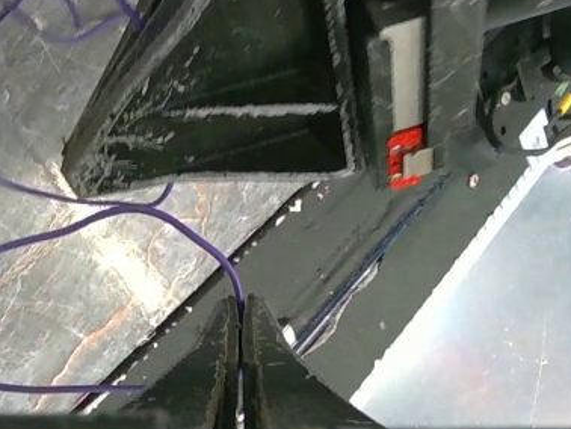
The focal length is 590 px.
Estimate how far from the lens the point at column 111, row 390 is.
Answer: About 23.4 cm.
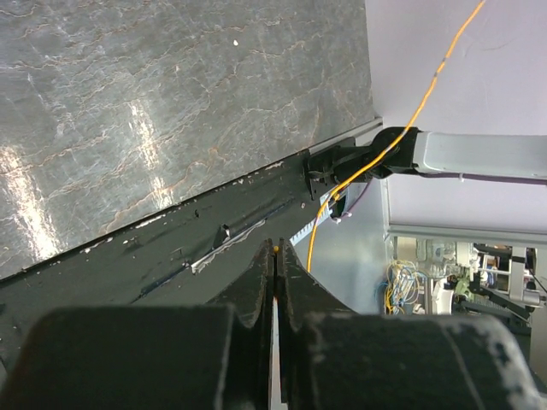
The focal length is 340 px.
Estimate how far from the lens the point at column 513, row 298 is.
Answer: About 89.5 cm.
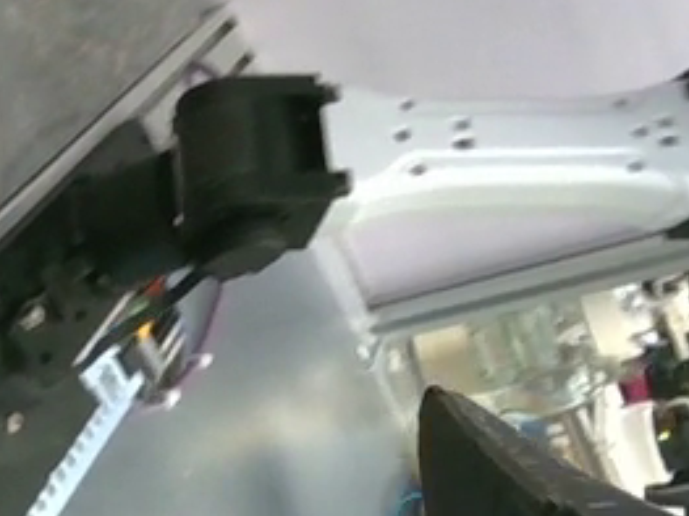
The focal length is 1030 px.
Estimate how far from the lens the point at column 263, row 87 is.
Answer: About 47.8 cm.
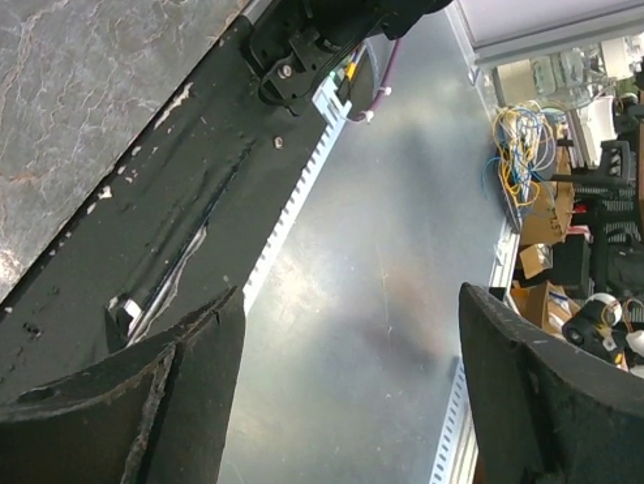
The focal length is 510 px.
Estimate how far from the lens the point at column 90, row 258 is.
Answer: About 27.3 cm.
